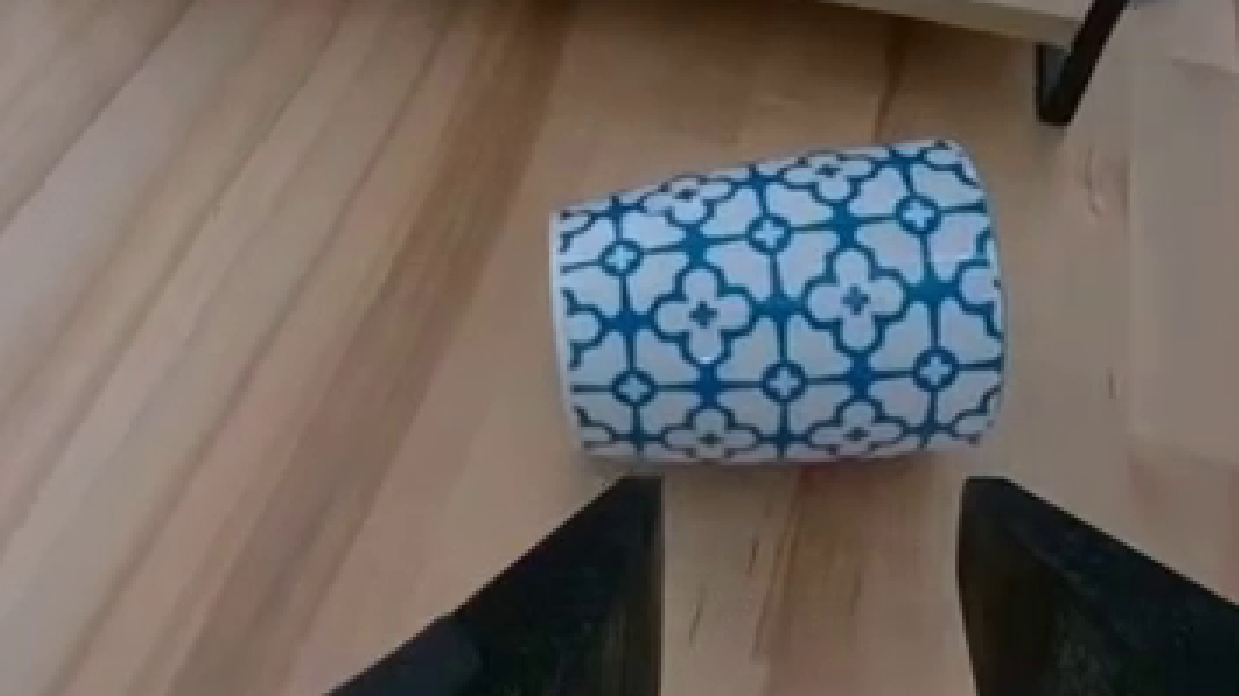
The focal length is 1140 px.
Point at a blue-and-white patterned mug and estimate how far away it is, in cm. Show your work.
Position in the image: (782, 306)
Edge pixels: (558, 336), (1004, 286)
Size in pixels = √((1004 - 558)² + (336 - 286)²) = 449 px
Real size ≈ 10.6 cm
Depth = focal length · real size / size in pixels = 1140 · 10.6 / 449 = 26.9 cm
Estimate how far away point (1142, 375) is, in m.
0.36
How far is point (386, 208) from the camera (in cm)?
36.7
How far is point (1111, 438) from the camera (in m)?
0.34
